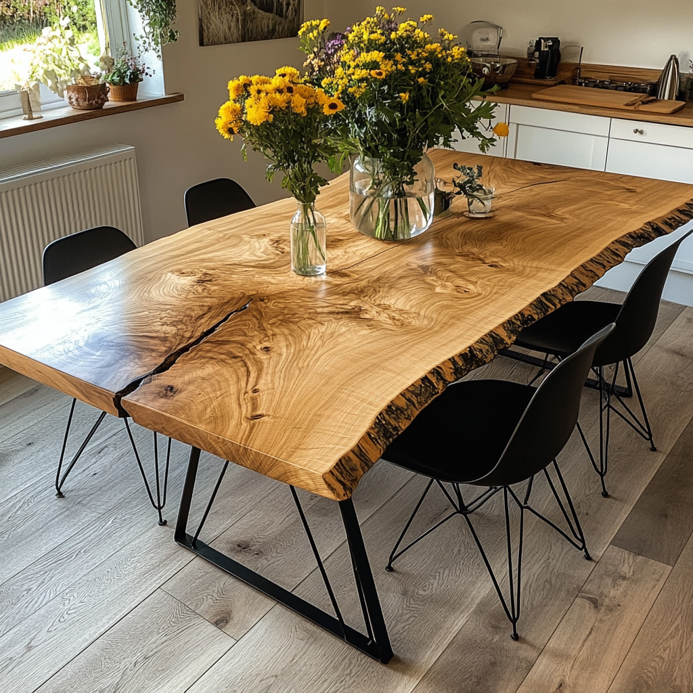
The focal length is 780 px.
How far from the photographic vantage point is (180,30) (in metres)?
3.94

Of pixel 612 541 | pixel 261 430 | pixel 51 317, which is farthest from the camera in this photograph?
pixel 612 541

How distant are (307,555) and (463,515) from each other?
1.54 feet

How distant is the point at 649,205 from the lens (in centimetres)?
273

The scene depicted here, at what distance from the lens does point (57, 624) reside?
6.74 ft

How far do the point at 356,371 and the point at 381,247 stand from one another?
2.61ft

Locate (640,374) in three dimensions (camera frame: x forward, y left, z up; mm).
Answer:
(3271, -1227, -117)

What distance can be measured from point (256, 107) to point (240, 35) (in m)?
2.75

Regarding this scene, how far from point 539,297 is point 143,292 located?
41.0 inches

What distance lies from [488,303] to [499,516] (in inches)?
30.8

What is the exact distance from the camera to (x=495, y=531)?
2381 millimetres

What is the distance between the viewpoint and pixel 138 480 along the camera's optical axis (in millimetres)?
2607

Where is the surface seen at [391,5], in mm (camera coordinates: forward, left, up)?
(4875, -280, 2118)

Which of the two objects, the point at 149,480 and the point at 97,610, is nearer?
the point at 97,610

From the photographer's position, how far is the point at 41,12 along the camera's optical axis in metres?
3.50

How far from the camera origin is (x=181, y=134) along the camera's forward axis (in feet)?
13.5

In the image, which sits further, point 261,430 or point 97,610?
point 97,610

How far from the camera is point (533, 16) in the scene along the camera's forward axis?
4.41 metres

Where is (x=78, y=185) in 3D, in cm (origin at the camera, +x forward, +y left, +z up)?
(349, 119, 72)

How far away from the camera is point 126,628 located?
2.04 meters

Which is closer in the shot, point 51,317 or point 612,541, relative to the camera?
point 51,317

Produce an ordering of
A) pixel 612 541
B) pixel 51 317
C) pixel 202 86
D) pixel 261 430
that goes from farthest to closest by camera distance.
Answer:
1. pixel 202 86
2. pixel 612 541
3. pixel 51 317
4. pixel 261 430

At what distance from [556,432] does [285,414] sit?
699 millimetres
